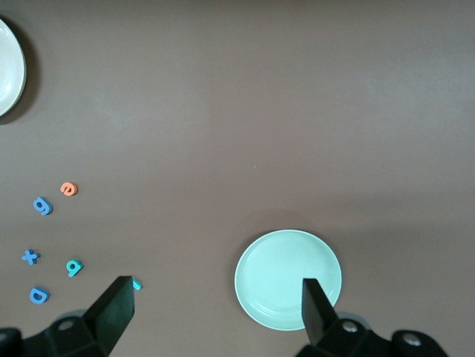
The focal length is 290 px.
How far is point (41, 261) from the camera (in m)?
0.563
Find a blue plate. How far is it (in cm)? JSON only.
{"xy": [284, 256], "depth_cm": 54.8}
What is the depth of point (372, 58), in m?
0.502
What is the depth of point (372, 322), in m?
0.562
